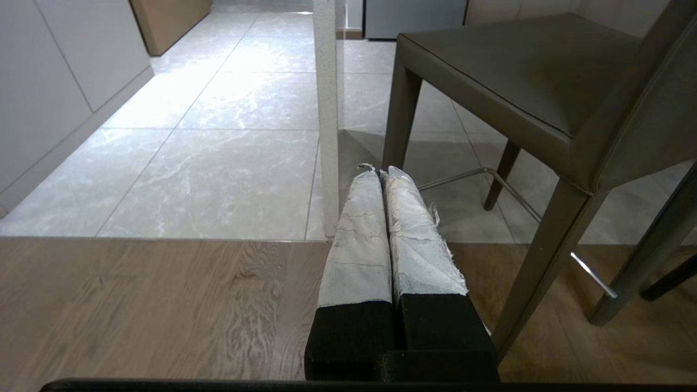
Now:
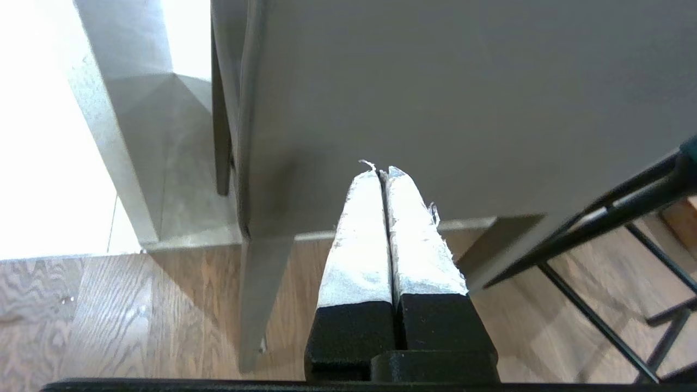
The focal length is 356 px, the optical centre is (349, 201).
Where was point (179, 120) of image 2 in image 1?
[349, 158]
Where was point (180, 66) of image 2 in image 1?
[348, 124]
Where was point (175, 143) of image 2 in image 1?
[347, 173]
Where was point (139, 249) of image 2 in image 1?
[325, 240]
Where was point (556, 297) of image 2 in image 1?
out of view
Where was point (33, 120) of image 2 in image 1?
[259, 160]
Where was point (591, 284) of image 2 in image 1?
out of view
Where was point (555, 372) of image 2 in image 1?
out of view
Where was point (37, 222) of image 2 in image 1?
[262, 219]
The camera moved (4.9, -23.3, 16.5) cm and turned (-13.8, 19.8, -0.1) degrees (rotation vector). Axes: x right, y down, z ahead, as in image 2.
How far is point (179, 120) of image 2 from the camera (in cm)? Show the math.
In image 1: (349, 158)
Lens distortion: small
With the camera's turn undone = (349, 158) rotated by (13.8, -19.8, 0.1) degrees = (216, 60)
Shift in y = 60 - 120 = -60 px
Pixels from centre = 60 - 201 = -141 px
Depth = (focal length * move down - pixels from centre * move ahead) / shift = (356 * (-23.3) - (-141) * 16.5) / (-60) = (-8294.8 - (-2326.5)) / (-60) = -5968.3 / (-60) = 99.5 cm
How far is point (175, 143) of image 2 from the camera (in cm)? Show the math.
In image 1: (347, 173)
Lens distortion: small
With the camera's turn undone = (347, 173) rotated by (13.8, -19.8, 0.1) degrees = (214, 77)
Shift in y = 77 - 143 = -66 px
Pixels from centre = 77 - 201 = -124 px
Depth = (focal length * move down - pixels from centre * move ahead) / shift = (356 * (-23.3) - (-124) * 16.5) / (-66) = (-8294.8 - (-2046)) / (-66) = -6248.8 / (-66) = 94.7 cm
